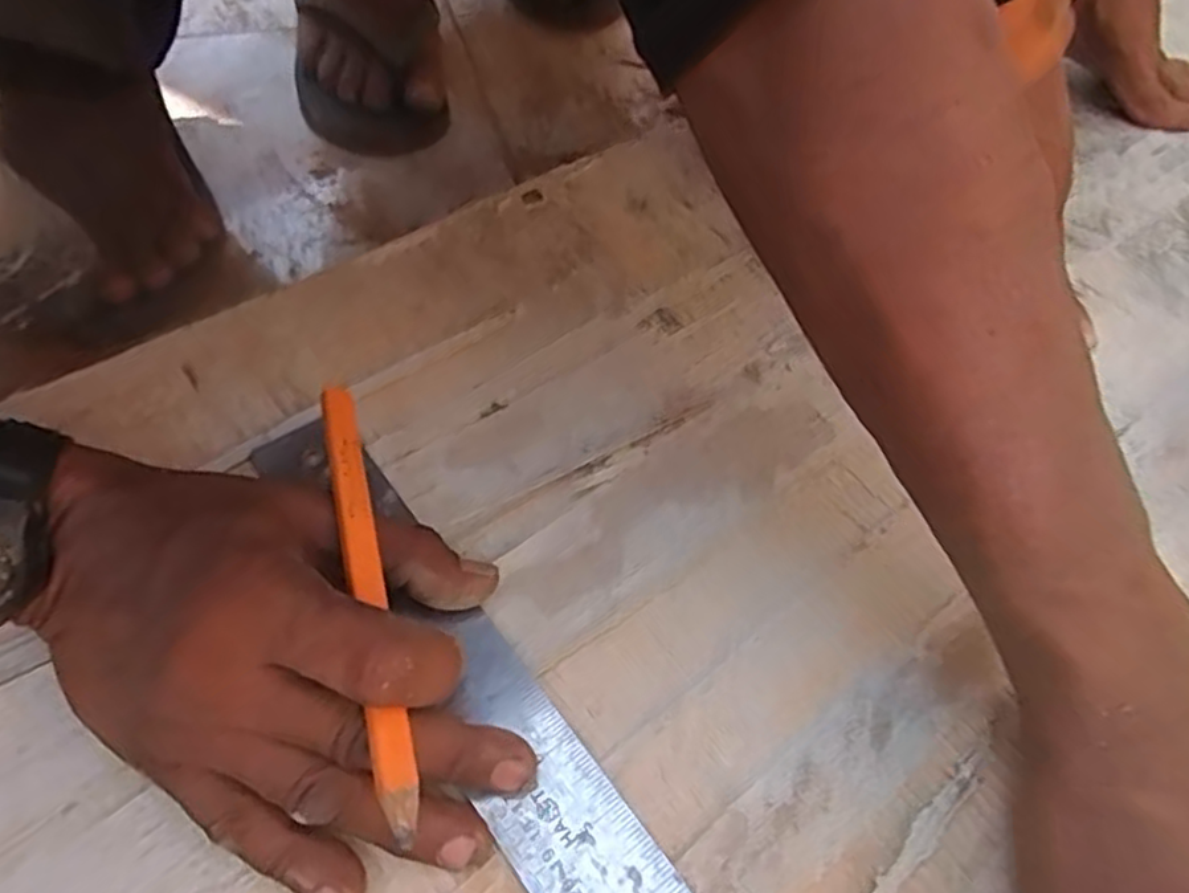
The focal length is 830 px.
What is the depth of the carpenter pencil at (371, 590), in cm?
25.7
